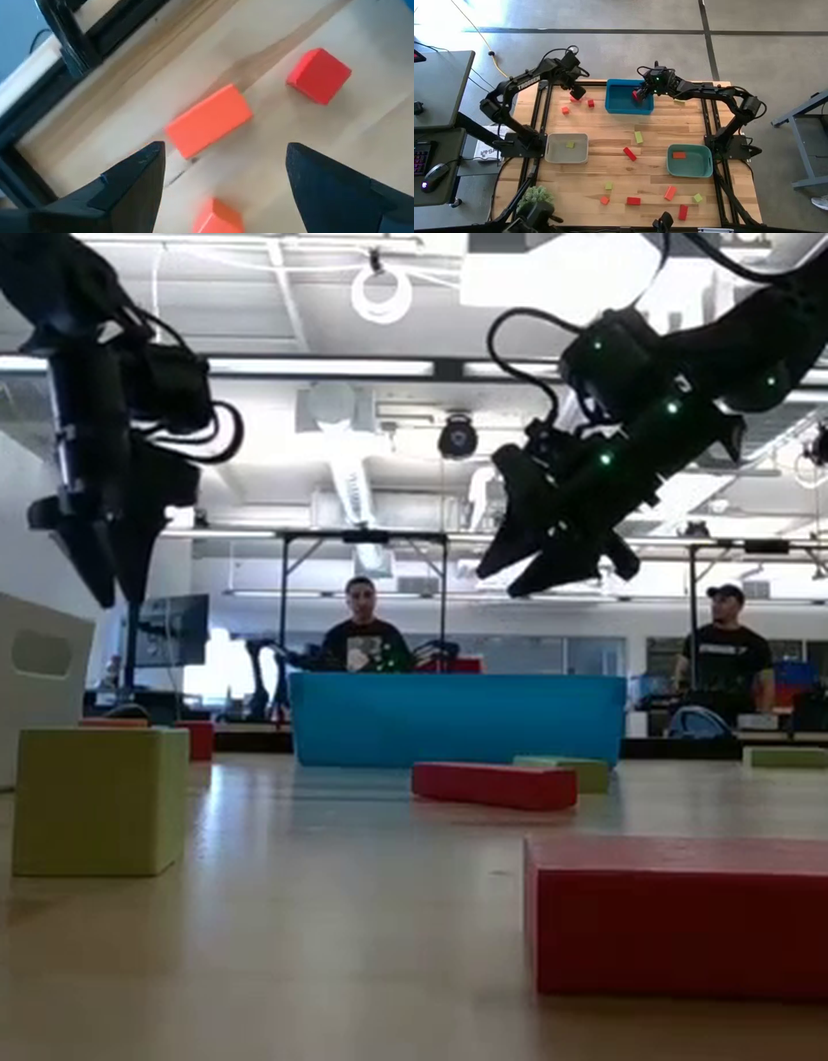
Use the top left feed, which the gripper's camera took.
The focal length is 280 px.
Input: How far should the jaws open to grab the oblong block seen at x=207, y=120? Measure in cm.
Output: 3.0 centimeters
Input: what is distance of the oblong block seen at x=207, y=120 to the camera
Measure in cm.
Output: 20.1 centimeters
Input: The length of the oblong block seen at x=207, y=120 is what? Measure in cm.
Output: 6.0 centimeters
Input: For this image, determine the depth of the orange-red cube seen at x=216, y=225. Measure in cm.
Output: 20.9 centimeters
